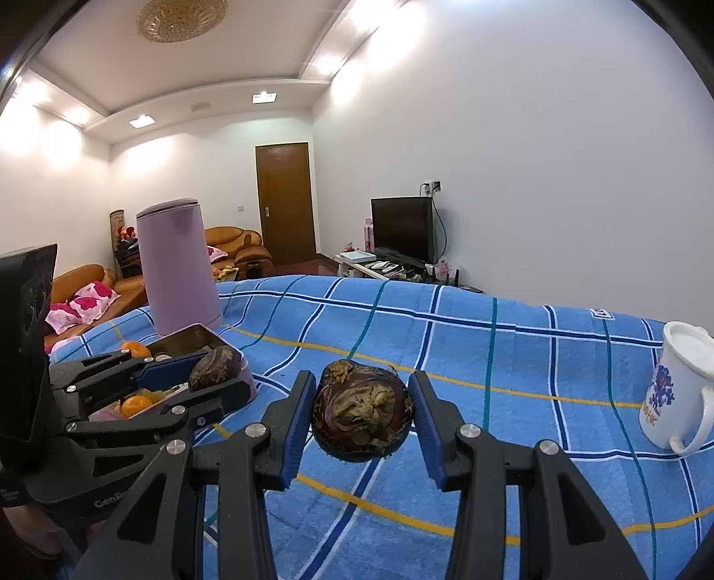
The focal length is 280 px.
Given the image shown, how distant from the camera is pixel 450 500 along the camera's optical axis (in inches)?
5.58

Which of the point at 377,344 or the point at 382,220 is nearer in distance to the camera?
the point at 377,344

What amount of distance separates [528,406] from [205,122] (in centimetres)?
495.6

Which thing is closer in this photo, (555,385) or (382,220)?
(555,385)

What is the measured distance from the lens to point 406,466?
0.175 metres

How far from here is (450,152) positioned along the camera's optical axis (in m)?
1.464

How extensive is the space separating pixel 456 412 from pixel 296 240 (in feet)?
14.894

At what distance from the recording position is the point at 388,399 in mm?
100

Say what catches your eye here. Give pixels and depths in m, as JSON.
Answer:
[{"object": "rough purple-brown fruit", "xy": [361, 411], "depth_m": 0.096}, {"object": "dark television", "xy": [401, 229], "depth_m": 1.938}, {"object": "brown door", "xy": [286, 200], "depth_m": 4.072}, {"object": "orange-brown sofa", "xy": [231, 245], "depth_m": 3.478}]

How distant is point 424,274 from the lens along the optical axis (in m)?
1.703

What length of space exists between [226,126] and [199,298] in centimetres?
447.3

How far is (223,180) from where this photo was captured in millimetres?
3565

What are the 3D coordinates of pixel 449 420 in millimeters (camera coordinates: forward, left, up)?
(83, -30, -38)

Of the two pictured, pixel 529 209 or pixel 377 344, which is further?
pixel 529 209

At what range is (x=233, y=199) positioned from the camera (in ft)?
12.222

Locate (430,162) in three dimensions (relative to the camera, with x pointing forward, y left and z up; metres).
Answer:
(1.667, -0.482, 1.005)

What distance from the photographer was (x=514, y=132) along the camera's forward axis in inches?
39.87

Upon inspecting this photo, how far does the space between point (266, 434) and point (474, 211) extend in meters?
1.642
